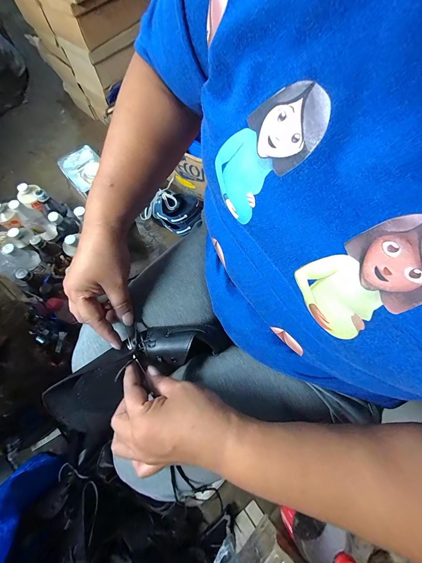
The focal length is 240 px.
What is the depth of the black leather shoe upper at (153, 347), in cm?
29.4
